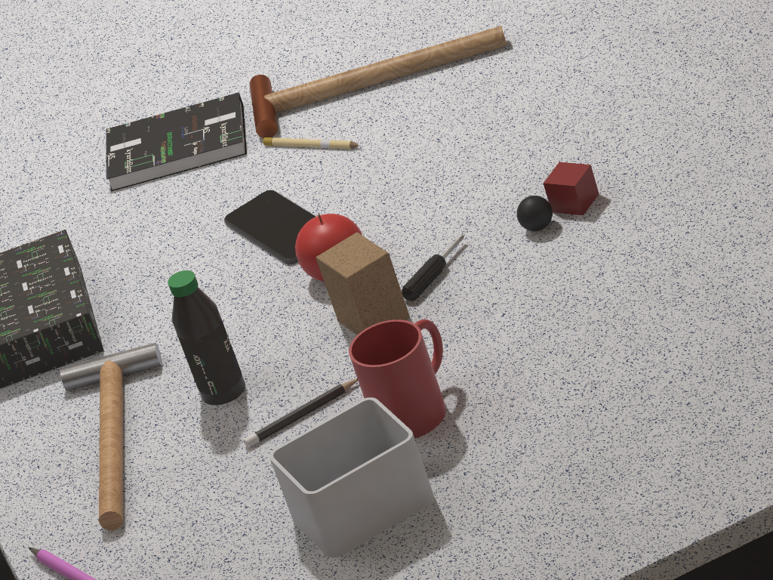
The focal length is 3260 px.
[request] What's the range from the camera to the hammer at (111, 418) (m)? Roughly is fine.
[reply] about 3.5 m
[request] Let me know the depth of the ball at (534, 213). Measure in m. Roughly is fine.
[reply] about 3.6 m
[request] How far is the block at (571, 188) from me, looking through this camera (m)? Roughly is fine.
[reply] about 3.6 m
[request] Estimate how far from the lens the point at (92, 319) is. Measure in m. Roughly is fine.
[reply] about 3.7 m
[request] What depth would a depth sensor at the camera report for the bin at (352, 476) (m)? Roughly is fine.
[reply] about 3.2 m
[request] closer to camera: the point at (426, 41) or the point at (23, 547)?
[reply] the point at (23, 547)
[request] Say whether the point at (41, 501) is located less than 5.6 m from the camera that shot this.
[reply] yes
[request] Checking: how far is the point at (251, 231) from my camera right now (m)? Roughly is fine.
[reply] about 3.8 m
